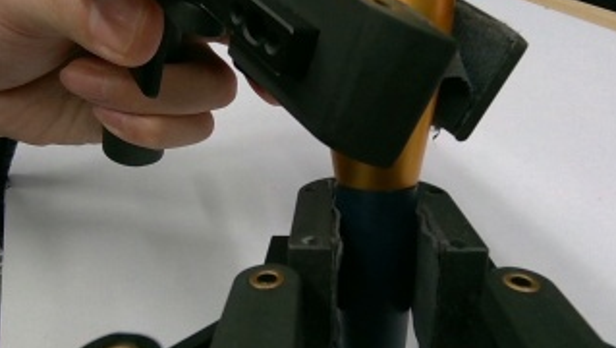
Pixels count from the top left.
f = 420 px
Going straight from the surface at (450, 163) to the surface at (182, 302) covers 17.4 centimeters.
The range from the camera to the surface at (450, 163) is 25.9 centimeters.
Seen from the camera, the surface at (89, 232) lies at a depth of 24.5 centimeters.
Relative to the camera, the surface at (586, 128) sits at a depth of 27.2 centimeters.
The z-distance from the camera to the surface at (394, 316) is 8.2 centimeters.
